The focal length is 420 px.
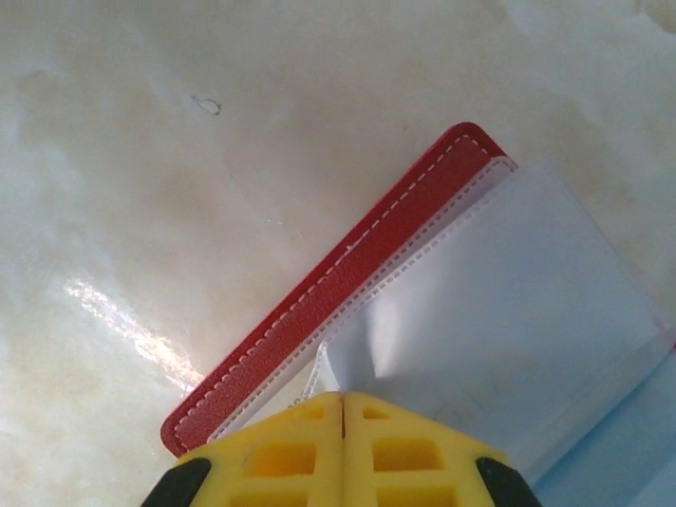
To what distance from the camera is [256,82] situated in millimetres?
100

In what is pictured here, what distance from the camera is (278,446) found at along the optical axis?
71 mm

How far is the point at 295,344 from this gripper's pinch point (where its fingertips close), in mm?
19

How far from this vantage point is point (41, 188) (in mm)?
99

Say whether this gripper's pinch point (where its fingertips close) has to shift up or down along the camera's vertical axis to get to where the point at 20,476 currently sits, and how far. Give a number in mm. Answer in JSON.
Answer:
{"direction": "down", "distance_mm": 18}

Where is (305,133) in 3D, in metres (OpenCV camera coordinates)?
(-0.008, -0.030, 0.101)

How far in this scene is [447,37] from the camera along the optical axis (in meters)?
0.10

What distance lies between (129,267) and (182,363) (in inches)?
1.04

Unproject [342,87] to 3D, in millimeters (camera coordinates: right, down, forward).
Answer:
(1, -42, 101)

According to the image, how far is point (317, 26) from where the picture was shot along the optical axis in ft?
0.33

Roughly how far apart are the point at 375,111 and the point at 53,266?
87mm

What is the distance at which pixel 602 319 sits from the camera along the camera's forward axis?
92mm

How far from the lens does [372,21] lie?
0.10 metres

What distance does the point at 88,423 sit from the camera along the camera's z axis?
100mm

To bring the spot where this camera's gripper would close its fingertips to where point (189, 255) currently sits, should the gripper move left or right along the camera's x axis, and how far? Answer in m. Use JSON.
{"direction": "left", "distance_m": 0.037}

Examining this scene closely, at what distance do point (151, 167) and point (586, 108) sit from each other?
108 millimetres

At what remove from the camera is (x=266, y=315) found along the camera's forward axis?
101 millimetres

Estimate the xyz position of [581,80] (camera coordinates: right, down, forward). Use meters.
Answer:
(0.061, -0.044, 0.103)

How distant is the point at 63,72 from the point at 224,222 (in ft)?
0.17

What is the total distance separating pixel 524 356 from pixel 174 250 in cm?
8.4

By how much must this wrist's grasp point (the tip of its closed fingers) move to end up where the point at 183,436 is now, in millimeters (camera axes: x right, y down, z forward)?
(-38, 8, 6)
